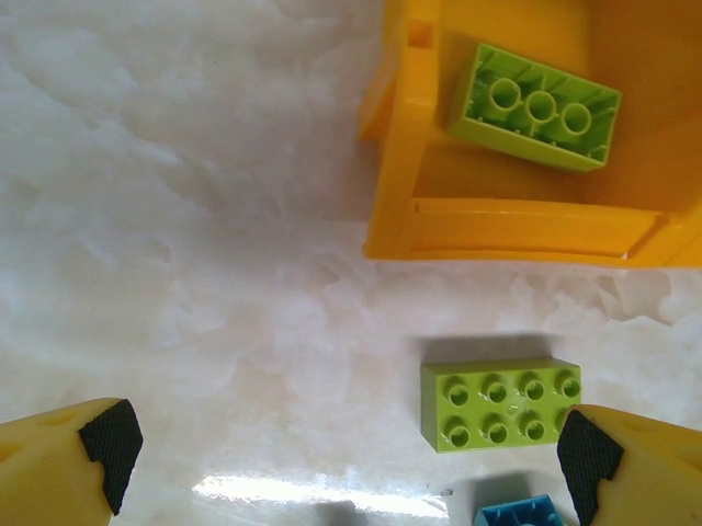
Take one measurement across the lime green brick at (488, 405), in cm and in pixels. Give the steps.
Actual size ~ 6.6 cm
Opposite edges: (421, 409), (580, 400)
Size in the image = sqrt((580 - 421)**2 + (409 - 400)**2) = 159 px
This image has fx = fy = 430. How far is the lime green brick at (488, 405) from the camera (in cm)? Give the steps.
Distance = focal length * actual size / size in the image = 430 * 6.6 / 159 = 17.8 cm
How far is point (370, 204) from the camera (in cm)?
18.5
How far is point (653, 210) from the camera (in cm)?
15.6
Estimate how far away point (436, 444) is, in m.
0.171
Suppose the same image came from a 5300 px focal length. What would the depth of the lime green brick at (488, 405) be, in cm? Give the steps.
Distance = focal length * actual size / size in the image = 5300 * 6.6 / 159 = 220.0 cm
